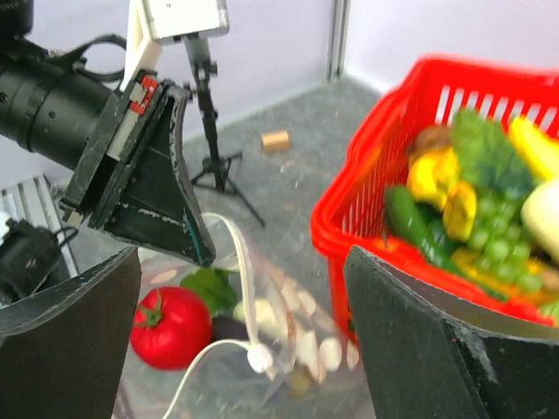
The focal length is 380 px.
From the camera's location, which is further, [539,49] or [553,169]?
[539,49]

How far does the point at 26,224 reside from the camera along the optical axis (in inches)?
16.23

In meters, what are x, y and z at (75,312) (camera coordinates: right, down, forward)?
(-0.050, 0.025, 0.087)

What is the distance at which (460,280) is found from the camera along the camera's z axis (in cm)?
24.8

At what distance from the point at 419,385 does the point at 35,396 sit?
8.2 cm

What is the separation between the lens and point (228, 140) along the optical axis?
0.760 meters

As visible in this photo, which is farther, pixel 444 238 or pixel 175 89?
pixel 444 238

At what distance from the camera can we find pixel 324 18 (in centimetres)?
87.8

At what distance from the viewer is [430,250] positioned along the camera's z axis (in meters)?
0.376

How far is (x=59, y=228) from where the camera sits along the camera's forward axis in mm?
602

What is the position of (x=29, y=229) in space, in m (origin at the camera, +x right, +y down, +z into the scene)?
(-0.291, 0.023, 0.413)

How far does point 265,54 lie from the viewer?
33.32 inches

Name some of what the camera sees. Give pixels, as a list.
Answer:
- bag [288,340]

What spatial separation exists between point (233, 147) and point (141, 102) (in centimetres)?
55.4

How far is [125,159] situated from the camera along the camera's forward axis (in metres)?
0.203

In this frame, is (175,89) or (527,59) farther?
(527,59)

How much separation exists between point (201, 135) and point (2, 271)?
469 mm

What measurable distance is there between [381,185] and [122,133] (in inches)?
11.30
